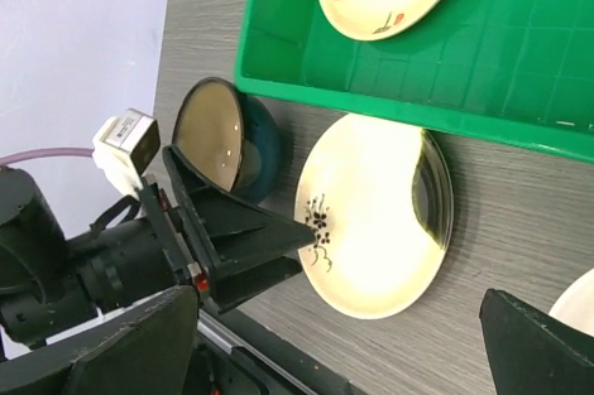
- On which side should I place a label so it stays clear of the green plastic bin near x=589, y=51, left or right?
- Left.
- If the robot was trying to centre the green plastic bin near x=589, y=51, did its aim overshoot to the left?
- Yes.
